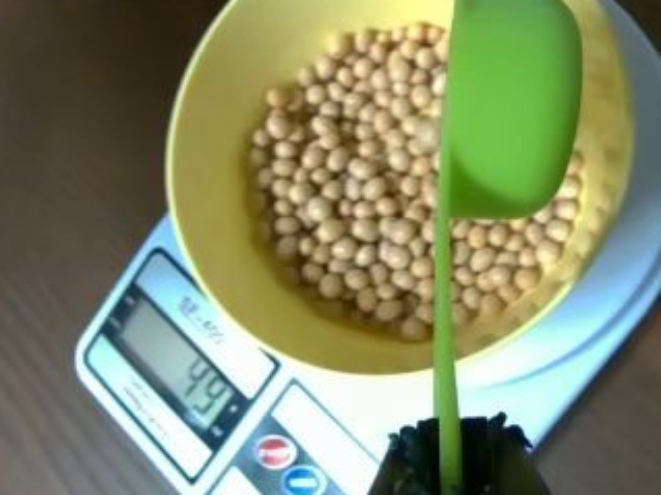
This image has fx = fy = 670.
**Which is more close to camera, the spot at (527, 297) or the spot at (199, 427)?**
the spot at (527, 297)

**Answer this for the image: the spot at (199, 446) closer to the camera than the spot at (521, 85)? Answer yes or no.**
no

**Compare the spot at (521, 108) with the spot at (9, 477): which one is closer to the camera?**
the spot at (521, 108)

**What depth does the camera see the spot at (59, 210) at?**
31.0 centimeters

